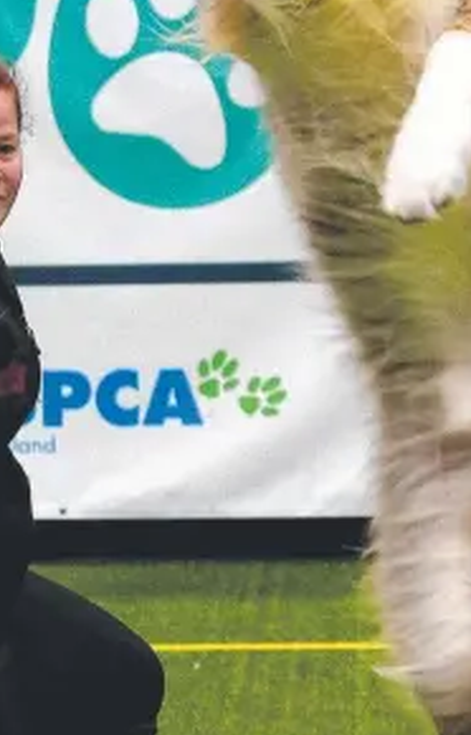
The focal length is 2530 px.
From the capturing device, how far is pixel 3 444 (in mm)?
3752

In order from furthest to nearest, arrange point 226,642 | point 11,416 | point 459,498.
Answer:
point 226,642
point 11,416
point 459,498

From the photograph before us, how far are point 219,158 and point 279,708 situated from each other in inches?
82.7

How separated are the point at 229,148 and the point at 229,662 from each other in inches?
69.9

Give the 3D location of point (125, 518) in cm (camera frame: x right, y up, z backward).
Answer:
(-36, -50, -832)

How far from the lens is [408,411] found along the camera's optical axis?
10.2 feet

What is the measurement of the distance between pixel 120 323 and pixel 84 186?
18.2 inches

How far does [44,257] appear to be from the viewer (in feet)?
27.1

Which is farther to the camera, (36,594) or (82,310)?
(82,310)

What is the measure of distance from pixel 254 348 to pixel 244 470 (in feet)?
1.32

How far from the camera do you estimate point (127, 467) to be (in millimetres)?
8298

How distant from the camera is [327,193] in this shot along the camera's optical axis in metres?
2.99

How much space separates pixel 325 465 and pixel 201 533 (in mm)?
650

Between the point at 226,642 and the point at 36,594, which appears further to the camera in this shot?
the point at 226,642

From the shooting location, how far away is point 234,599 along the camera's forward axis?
8192 mm

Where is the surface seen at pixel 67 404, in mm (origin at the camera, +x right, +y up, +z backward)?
(-552, -120, -8284)

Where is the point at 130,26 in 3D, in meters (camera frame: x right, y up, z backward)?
(-0.34, 1.10, -8.17)

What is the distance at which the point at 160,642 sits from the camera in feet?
25.0

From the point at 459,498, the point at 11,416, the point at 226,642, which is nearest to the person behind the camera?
the point at 459,498

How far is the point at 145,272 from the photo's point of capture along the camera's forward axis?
8.25m

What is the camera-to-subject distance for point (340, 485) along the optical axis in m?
8.30

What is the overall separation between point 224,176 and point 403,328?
16.9 feet

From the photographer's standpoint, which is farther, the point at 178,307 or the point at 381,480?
the point at 178,307
